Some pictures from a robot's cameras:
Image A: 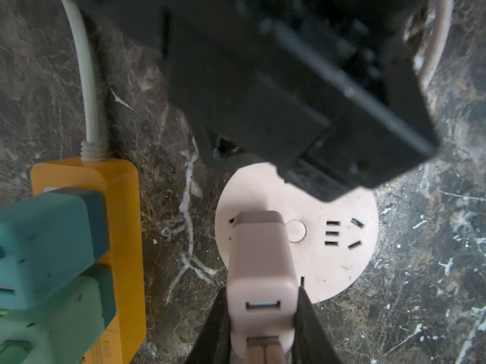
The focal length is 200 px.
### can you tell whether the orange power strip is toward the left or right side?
left

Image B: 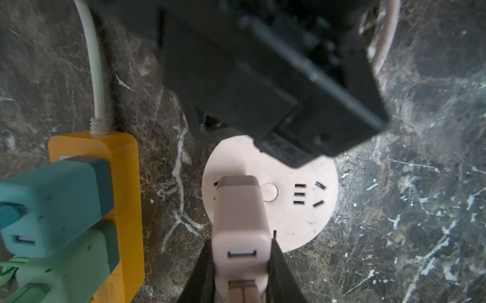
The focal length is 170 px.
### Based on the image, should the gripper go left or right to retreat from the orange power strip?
right

